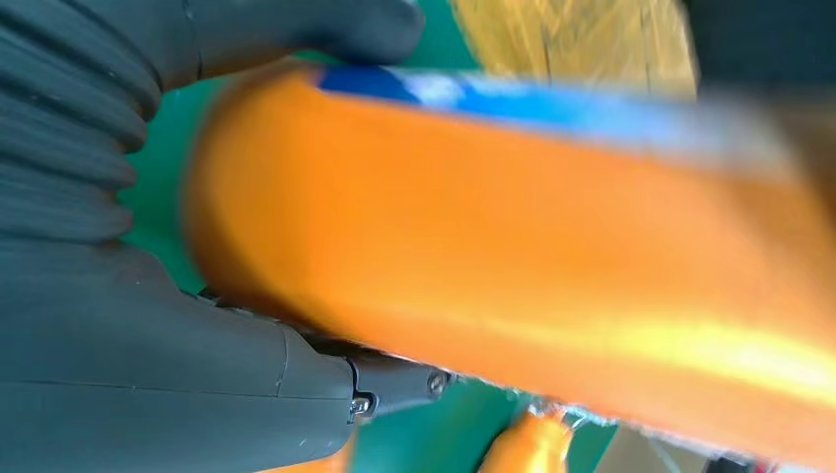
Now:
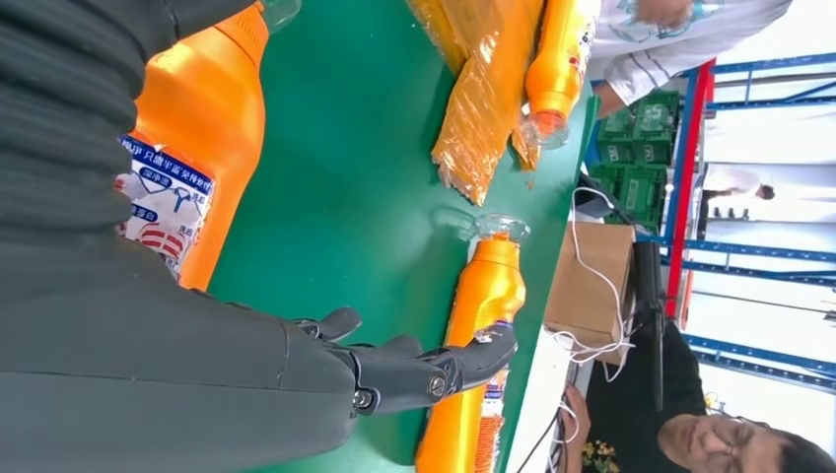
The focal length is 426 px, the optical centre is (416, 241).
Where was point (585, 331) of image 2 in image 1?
out of view
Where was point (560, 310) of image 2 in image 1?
out of view
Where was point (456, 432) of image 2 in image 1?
out of view
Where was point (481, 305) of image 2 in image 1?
out of view
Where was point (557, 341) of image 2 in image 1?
out of view
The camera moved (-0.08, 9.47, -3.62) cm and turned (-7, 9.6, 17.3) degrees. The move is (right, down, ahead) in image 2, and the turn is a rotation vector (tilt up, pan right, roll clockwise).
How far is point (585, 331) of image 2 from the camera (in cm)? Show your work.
Same point in image 1: out of view, so can't triangulate
Estimated depth ≈ 69.8 cm
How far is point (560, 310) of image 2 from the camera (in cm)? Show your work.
Same point in image 1: out of view, so can't triangulate
Estimated depth ≈ 72.5 cm
